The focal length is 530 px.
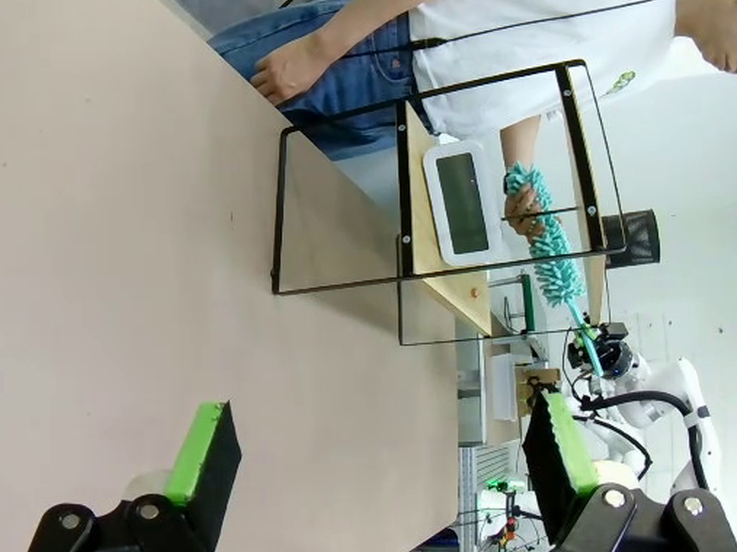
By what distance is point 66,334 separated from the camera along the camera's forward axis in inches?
12.31

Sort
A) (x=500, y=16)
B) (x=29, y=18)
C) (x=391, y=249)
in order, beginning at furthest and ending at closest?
(x=391, y=249)
(x=500, y=16)
(x=29, y=18)

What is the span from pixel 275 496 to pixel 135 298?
265 millimetres

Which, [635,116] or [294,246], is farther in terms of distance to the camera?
[635,116]

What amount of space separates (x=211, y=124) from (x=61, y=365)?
0.284 m

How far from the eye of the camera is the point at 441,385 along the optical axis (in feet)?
3.682

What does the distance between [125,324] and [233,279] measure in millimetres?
147

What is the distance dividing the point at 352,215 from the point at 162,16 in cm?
42.8

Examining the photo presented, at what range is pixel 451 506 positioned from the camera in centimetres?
111.6

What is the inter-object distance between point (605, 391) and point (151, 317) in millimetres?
899

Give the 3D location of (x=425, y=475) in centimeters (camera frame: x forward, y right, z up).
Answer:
(96.4, 11.3, -38.5)

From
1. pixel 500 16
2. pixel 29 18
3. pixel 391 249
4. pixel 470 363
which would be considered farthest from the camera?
pixel 470 363

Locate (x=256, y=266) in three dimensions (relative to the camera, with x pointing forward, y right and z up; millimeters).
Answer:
(539, -116, 10)

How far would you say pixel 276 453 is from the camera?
0.528 metres

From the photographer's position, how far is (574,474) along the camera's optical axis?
0.105 meters

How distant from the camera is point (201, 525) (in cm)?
10.0

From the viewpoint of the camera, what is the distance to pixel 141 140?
399mm

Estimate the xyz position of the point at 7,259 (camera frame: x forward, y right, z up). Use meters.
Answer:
(0.276, -0.225, 0.009)

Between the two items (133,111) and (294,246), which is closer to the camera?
(133,111)

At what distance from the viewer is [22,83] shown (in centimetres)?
28.8

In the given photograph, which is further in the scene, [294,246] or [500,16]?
[500,16]

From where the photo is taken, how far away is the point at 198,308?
0.445 meters

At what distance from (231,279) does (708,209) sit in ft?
12.728
